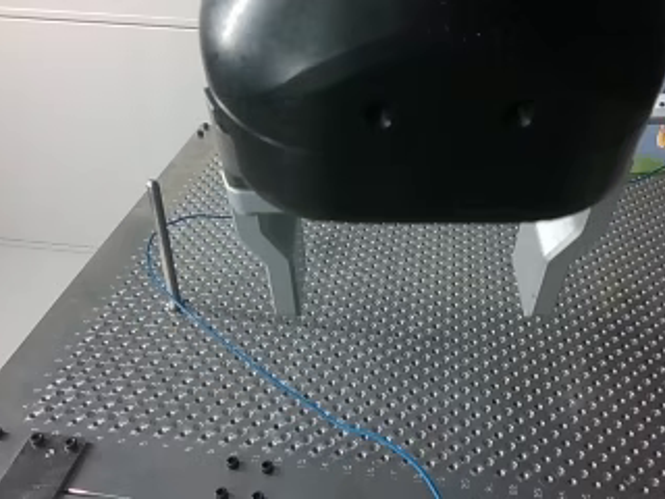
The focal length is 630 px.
Q: Work out how far the spot at (165, 127) is from the spot at (115, 219). Give it in m.
A: 0.364 meters
Q: Range to the spot at (115, 219)? Give it in m.
A: 1.884 meters
Q: Which lies at a shorter distance from the camera: the spot at (237, 350) or the spot at (38, 148)?
A: the spot at (237, 350)
